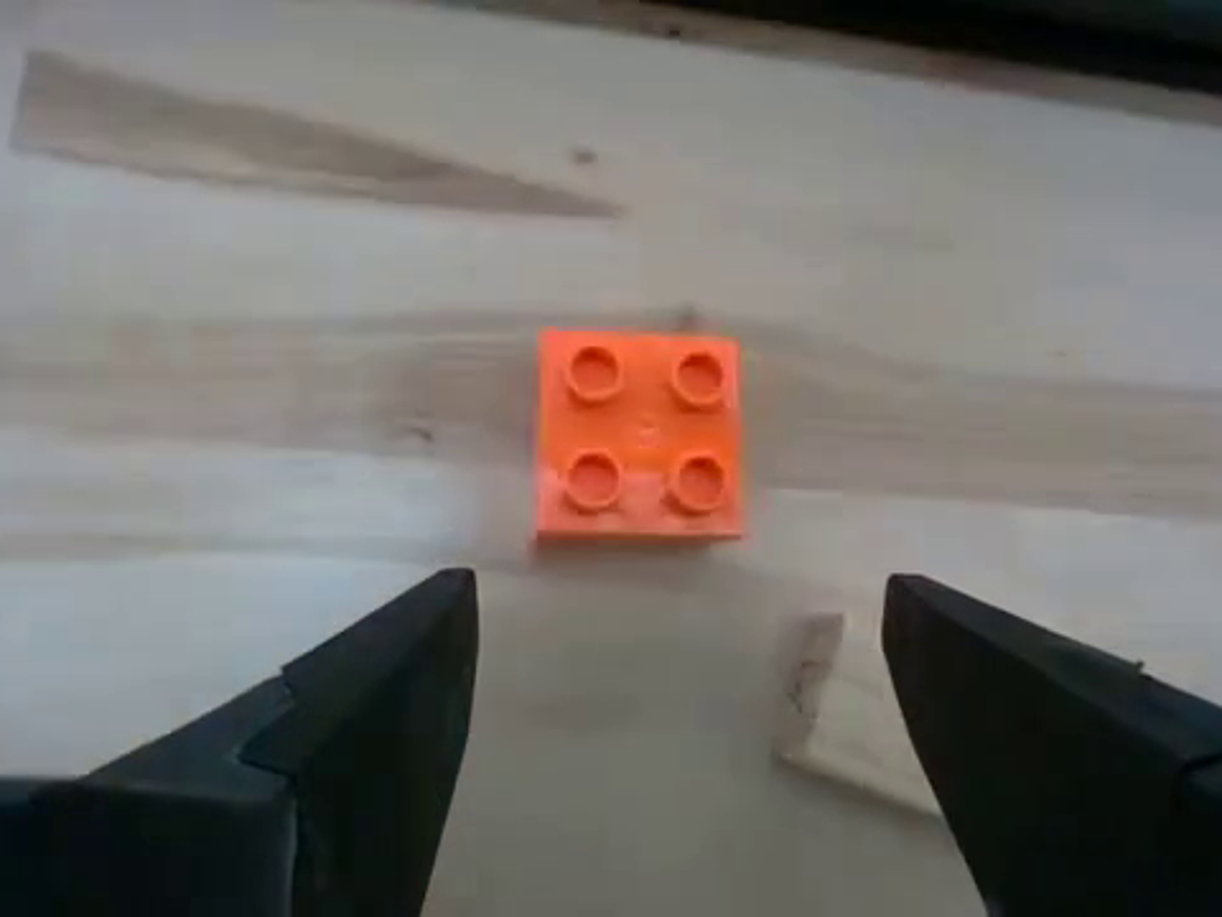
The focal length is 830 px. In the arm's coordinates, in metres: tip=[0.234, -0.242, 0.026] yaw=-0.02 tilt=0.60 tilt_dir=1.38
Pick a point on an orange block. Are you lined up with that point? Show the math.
Orange block: at (642, 441)
Going straight down, the gripper lands at: (652, 614)
Offset right in the picture ≈ -0.004 m
Offset up in the picture ≈ 0.025 m
Picture right, in the arm's axes = (cos(yaw), sin(yaw)) = (cos(-0.02), sin(-0.02)) = (1.000, -0.020)
Picture up, in the arm's axes = (-sin(yaw), cos(yaw)) = (0.020, 1.000)
Move = offset right · picture right + offset up · picture up = -0.004 · (1.000, -0.020) + 0.025 · (0.020, 1.000) = (-0.004, 0.025) m
Goal = tip + move = (0.234, -0.242) + (-0.004, 0.025) = (0.230, -0.217) m
Distance to move = √((-0.004)² + 0.025²) = 0.025 m
Lined up (within 0.02 m)? 0.025 ≥ 0.02, so no
